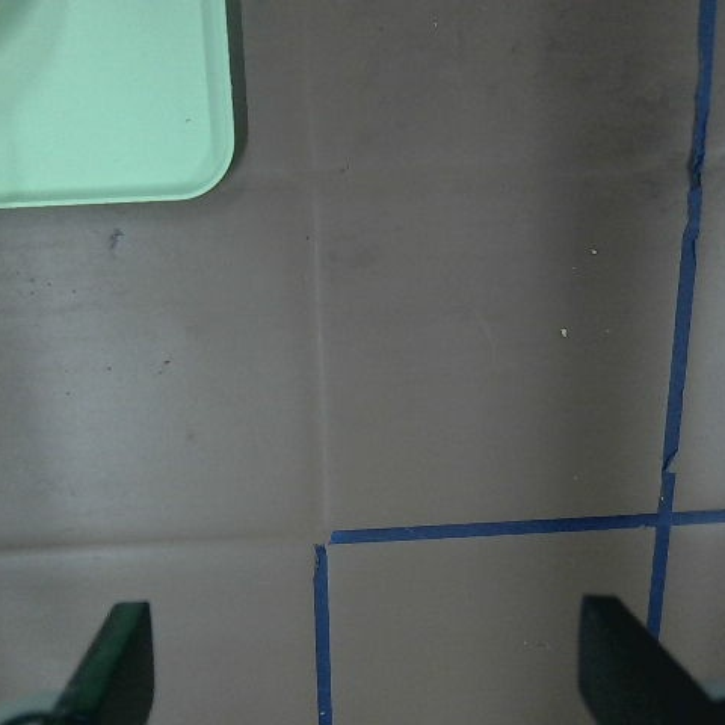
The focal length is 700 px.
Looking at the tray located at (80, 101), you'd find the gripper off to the right in this shot.
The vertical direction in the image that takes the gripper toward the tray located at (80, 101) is up.
